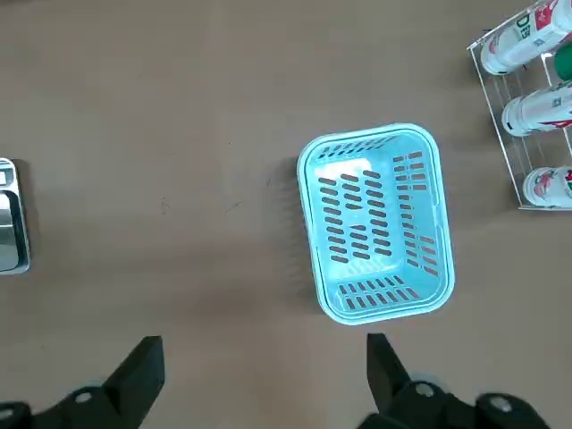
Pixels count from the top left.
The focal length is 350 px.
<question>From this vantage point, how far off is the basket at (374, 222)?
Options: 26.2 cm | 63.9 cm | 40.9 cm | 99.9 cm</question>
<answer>63.9 cm</answer>
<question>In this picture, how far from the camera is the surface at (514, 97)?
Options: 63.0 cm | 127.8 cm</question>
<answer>63.0 cm</answer>
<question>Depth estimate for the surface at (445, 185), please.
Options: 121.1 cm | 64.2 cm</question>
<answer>64.2 cm</answer>
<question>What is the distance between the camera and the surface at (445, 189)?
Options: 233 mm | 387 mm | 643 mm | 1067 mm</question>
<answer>643 mm</answer>
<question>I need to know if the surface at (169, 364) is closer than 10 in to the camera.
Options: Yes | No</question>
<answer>No</answer>
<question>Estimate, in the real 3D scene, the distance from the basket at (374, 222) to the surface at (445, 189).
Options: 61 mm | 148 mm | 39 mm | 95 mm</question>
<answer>148 mm</answer>
